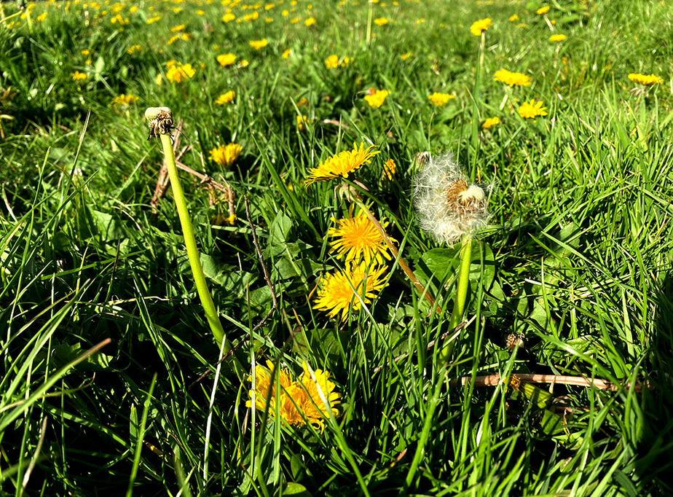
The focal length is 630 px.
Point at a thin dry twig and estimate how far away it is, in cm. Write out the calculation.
Location: (551, 380)
Opposite edges: (453, 380), (652, 385)
Span in pixels = sqrt((652 - 453)^2 + (385 - 380)^2) = 199 px
Physical span ≈ 9.9 cm
Distance = focal length * physical span / span in pixels = 630 * 9.9 / 199 = 31.3 cm
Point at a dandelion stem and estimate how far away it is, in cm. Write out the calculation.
Location: (189, 236)
Opposite edges: (156, 111), (237, 372)
Span in pixels = sqrt((237 - 156)^2 + (372 - 111)^2) = 273 px
Physical span ≈ 11.7 cm
Distance = focal length * physical span / span in pixels = 630 * 11.7 / 273 = 27.0 cm
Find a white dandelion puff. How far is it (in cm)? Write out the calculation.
Location: (449, 200)
Opposite edges: (427, 160), (466, 234)
Span in pixels = sqrt((466 - 427)^2 + (234 - 160)^2) = 84 px
Physical span ≈ 4.2 cm
Distance = focal length * physical span / span in pixels = 630 * 4.2 / 84 = 31.5 cm
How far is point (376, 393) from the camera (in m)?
0.310
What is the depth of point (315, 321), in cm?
38.5
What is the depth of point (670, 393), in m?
0.289
